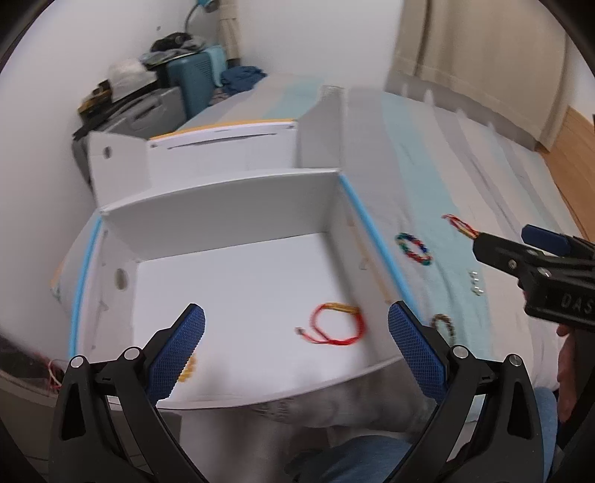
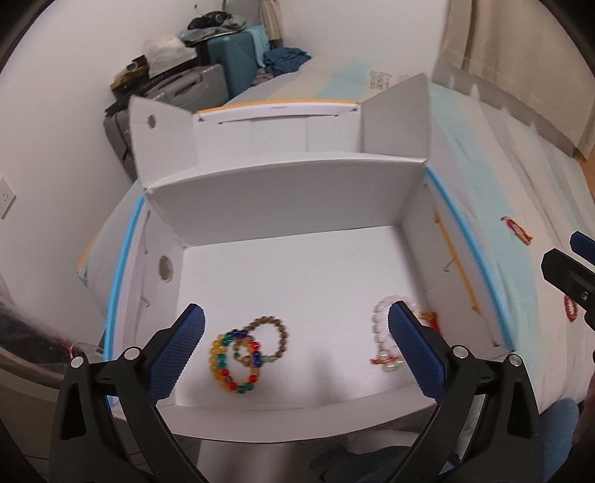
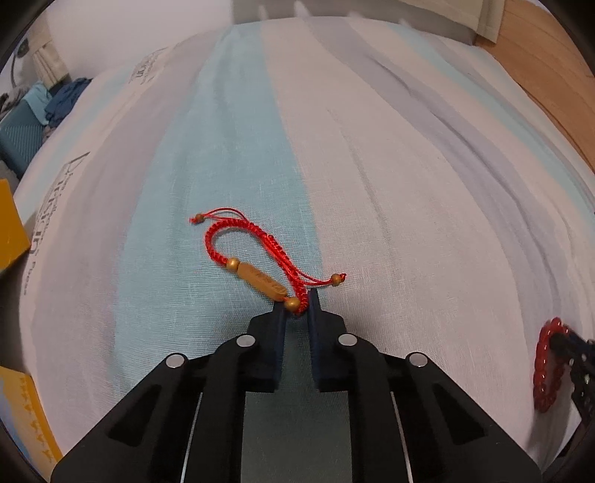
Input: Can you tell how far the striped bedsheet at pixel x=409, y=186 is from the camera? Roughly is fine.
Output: 16 centimeters.
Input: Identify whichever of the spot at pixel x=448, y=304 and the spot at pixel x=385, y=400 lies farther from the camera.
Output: The spot at pixel x=448, y=304.
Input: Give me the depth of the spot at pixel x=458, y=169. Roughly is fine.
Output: 18 centimeters.
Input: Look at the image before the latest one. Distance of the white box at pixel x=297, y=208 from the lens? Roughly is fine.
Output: 28 centimeters.
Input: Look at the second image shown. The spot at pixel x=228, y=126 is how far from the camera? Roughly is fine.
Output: 40 centimeters.
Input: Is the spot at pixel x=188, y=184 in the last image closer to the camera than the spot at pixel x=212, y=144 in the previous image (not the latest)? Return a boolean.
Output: True
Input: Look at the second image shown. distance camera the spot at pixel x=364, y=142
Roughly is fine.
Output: 43 centimeters.
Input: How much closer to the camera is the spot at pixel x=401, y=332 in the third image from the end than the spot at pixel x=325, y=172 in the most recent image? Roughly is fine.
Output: 8 centimeters.
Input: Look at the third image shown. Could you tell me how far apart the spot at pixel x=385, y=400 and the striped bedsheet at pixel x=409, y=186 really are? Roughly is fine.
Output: 16 centimeters.
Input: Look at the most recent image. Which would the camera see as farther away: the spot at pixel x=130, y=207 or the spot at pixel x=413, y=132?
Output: The spot at pixel x=413, y=132.
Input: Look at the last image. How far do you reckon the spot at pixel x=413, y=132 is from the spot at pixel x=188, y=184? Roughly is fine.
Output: 23 centimeters.
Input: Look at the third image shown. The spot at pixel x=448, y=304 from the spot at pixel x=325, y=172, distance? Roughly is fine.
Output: 13 centimeters.
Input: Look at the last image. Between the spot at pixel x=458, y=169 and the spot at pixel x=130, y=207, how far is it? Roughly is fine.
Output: 31 centimeters.
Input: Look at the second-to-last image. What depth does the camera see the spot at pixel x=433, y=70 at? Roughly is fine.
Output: 77 centimeters.
